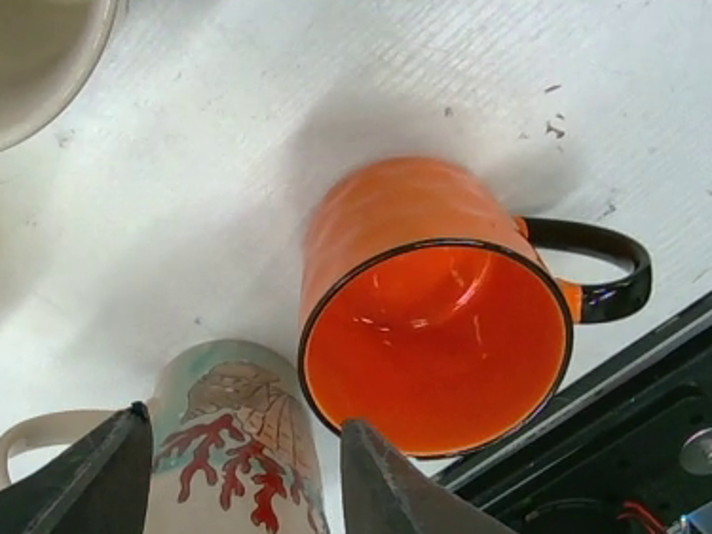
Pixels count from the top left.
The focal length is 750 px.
Aligning the TCP with the black handle requires a shift to the right.
Aligning the TCP with the orange mug requires a shift to the right.
Looking down the gripper's axis, the fingertips are behind the orange mug by 12.6 centimetres.
Ignoring sideways offset, the black handle is ahead of the fingertips along the approach axis by 8.7 centimetres.
